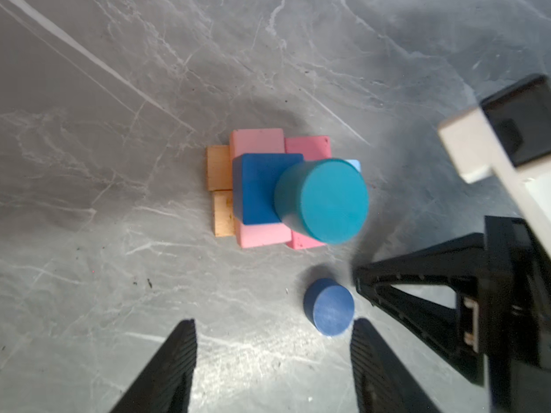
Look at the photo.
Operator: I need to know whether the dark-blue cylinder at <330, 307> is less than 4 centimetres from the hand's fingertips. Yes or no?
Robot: no
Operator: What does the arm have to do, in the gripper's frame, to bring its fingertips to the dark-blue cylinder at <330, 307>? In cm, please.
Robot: 3.7 centimetres right / 7.1 centimetres down / 7.0 centimetres forward
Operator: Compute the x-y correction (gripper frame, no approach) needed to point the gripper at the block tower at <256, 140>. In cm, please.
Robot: 0.8 centimetres left / 2.7 centimetres up
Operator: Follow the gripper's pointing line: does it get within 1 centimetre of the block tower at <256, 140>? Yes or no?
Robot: no
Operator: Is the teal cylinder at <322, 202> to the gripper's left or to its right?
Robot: right
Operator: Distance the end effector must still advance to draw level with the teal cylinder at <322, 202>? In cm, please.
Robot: approximately 3.0 centimetres
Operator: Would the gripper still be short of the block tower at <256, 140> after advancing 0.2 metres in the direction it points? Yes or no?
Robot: no
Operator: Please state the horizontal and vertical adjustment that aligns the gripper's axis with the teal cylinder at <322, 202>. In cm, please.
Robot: 1.8 centimetres right / 2.9 centimetres up
